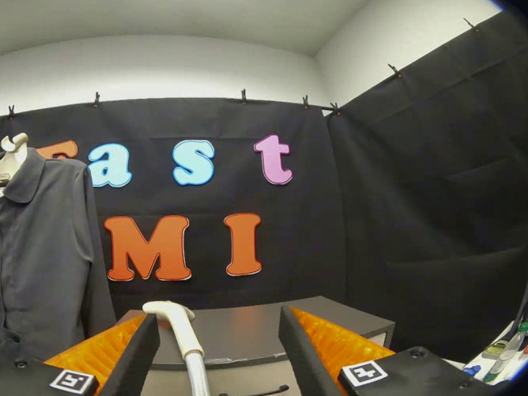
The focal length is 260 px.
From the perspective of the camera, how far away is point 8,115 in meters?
0.93

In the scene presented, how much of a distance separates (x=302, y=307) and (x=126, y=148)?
1.09 metres

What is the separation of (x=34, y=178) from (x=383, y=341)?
29.62 inches

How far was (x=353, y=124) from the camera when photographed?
1.33 metres

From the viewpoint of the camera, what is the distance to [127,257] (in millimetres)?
1002

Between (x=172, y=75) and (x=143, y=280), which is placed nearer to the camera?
(x=143, y=280)

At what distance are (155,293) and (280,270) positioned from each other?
1.991ft

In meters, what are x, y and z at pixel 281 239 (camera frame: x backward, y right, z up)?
(-1.251, 0.087, -0.232)

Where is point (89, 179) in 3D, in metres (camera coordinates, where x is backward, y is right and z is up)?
(-0.460, -0.366, 0.050)

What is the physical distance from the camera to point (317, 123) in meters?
1.47

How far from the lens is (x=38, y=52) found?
1572 millimetres

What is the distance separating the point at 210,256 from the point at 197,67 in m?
2.12

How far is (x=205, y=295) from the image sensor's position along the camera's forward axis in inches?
43.01

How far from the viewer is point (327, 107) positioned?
5.070 ft

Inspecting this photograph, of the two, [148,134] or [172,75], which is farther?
[172,75]

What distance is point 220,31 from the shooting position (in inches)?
88.69

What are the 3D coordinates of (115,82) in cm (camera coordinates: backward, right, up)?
(-185.4, -128.8, 125.6)

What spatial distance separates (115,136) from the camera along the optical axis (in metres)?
1.11

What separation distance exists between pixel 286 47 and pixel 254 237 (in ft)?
8.67

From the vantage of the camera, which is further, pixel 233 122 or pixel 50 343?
pixel 233 122

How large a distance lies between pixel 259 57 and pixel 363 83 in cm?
122.3

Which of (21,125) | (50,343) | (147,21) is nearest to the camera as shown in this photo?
(50,343)

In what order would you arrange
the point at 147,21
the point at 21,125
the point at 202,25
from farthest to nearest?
the point at 202,25, the point at 147,21, the point at 21,125
